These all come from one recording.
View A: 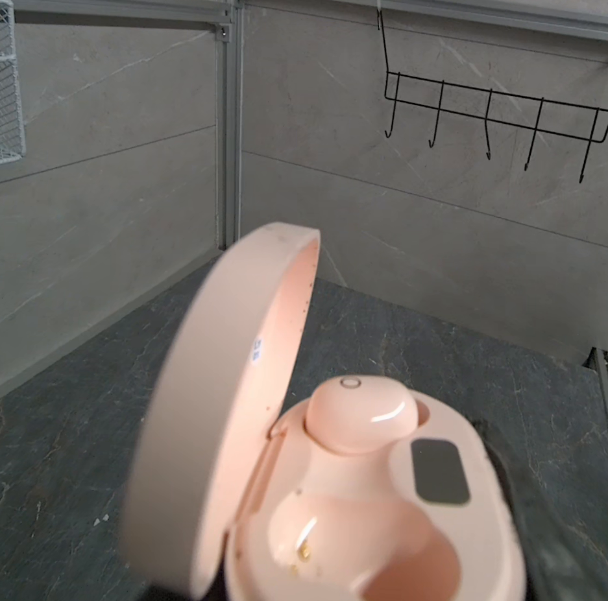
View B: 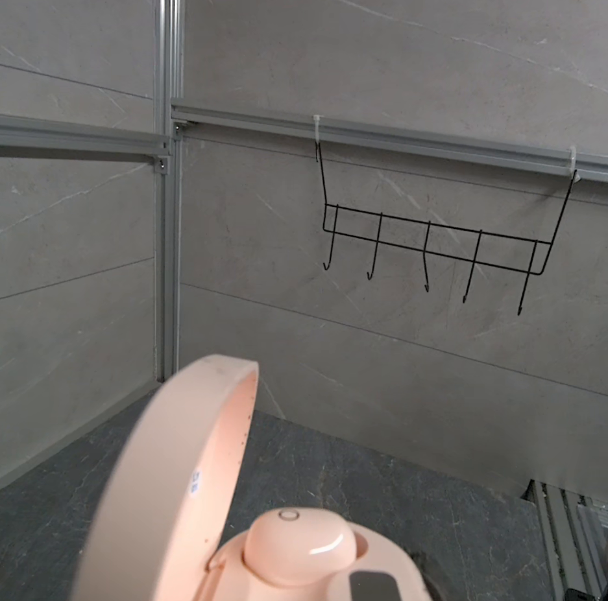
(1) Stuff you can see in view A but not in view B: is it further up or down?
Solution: Down.
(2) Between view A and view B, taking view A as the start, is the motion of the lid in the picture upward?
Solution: No.
